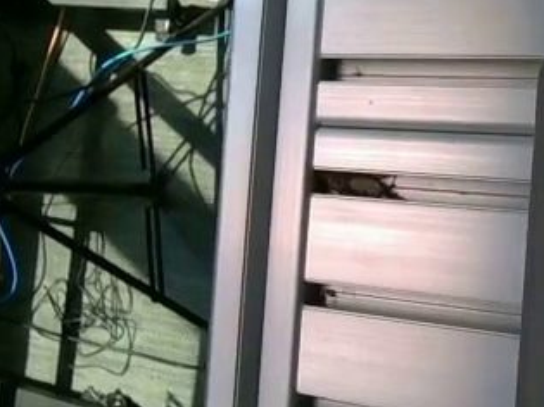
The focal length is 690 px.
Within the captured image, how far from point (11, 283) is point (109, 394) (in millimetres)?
253

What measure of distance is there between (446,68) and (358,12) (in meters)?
0.036

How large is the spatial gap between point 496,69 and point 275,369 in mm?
131

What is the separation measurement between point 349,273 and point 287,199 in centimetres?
3.6

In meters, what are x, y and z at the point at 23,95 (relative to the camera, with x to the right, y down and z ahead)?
(-0.405, -0.180, 1.199)

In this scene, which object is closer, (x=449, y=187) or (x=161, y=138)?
(x=449, y=187)

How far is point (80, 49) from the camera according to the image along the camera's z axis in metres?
1.153

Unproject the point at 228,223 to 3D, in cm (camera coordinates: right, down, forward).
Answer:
(-1.5, 0.7, 25.7)

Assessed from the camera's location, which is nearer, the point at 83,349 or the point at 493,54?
the point at 493,54

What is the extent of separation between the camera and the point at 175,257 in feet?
3.497

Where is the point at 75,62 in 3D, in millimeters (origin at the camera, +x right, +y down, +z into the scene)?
(-313, -228, 1157)

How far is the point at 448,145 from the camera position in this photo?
226 millimetres

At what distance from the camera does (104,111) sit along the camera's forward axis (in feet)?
3.649

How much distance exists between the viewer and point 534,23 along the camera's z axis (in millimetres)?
209

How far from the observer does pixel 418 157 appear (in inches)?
9.10

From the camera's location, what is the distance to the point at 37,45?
1193mm

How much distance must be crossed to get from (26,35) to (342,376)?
1.102m

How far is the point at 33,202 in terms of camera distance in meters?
1.148

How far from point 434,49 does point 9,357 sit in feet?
3.723

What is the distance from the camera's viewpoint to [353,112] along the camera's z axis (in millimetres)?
241

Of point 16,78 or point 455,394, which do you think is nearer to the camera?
point 455,394
